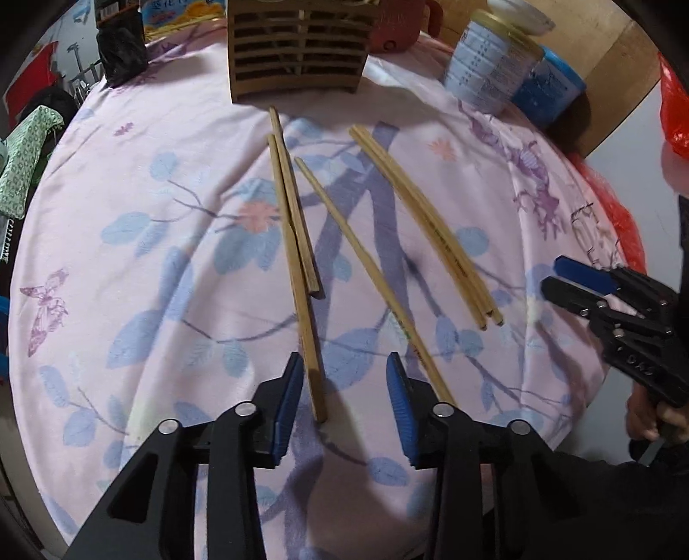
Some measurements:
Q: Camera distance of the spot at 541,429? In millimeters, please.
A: 145
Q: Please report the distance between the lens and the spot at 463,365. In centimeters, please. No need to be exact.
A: 16
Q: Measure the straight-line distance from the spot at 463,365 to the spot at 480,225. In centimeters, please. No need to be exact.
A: 12
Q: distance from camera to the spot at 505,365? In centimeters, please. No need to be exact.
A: 17
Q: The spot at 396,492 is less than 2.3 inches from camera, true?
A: Nope
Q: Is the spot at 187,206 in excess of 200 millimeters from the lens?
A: Nope
